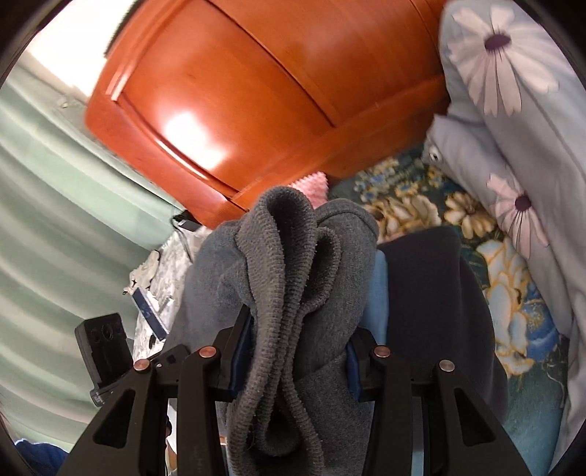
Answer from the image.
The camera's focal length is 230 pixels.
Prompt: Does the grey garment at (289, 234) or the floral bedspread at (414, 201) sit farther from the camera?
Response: The floral bedspread.

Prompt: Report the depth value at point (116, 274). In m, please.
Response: Its depth is about 0.833 meters.

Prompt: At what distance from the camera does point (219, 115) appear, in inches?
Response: Approximately 13.2 inches.

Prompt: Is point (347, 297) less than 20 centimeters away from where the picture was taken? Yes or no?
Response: yes

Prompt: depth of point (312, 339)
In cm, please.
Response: 9.3 centimeters, roughly.

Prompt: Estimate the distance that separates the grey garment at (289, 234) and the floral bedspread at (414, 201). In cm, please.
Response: Best guess: 31.4 centimeters.

